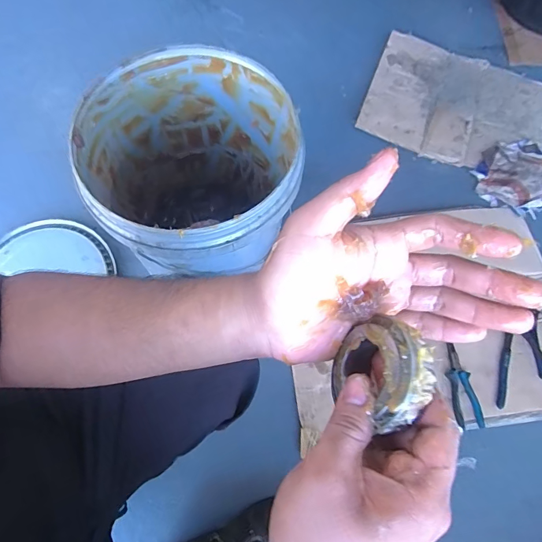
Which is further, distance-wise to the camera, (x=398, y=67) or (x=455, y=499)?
(x=398, y=67)

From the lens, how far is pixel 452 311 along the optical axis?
0.256 meters

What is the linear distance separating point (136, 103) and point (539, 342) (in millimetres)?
882

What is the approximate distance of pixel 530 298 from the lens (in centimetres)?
22.9

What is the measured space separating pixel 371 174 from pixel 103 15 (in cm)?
130.9

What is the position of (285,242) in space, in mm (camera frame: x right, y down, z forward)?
(8, -15, 219)

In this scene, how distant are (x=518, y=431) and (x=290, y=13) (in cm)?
120.1

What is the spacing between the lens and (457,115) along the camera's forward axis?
107.1 cm

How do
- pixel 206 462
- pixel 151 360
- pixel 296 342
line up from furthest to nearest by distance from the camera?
pixel 206 462 → pixel 151 360 → pixel 296 342

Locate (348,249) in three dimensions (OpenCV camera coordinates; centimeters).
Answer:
(4.4, -1.1, 22.9)

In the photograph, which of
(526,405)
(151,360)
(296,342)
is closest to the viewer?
(296,342)

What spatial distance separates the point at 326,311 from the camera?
23.6 centimetres

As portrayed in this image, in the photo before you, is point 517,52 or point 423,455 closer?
point 423,455

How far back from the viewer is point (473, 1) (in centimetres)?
130.0

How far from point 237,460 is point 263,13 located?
3.905 ft

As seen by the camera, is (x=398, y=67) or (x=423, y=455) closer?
(x=423, y=455)

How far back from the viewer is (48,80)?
3.640 feet

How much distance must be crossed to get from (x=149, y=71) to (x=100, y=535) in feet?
2.004

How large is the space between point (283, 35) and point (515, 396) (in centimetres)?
109.4

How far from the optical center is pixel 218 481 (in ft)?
2.232

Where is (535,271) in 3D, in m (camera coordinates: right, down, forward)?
(0.577, 0.006, 0.897)

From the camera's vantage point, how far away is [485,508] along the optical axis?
696 millimetres

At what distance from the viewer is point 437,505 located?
18.3 centimetres
